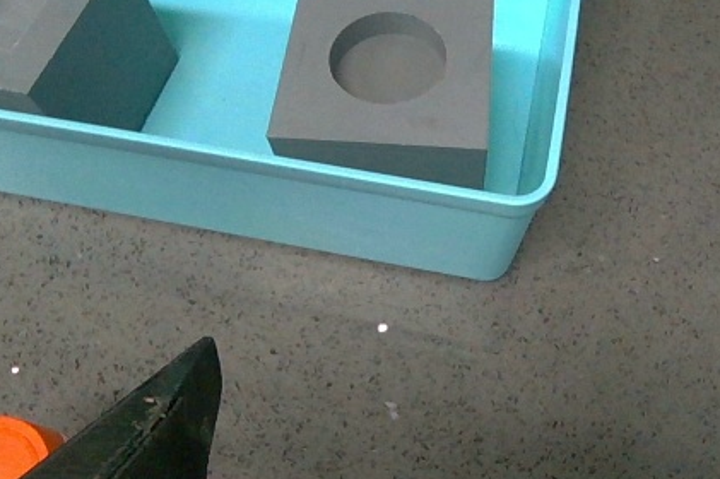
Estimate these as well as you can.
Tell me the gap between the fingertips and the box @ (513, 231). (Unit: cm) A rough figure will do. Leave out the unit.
17
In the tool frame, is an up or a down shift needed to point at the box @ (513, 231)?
down
